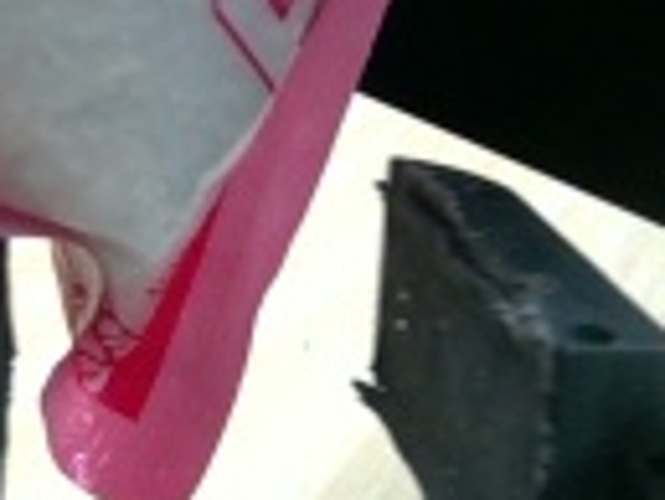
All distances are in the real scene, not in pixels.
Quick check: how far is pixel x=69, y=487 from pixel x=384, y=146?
Approximately 18.3 cm.
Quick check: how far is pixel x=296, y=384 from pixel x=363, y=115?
Approximately 14.5 cm.
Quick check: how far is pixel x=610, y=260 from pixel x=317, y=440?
Approximately 13.1 cm.
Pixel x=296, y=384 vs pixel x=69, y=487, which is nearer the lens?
Pixel x=69, y=487.
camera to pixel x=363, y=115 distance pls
Approximately 37.1 cm.
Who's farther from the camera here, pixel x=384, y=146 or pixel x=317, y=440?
Pixel x=384, y=146.
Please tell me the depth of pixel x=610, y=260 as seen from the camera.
Approximately 33.2 cm.
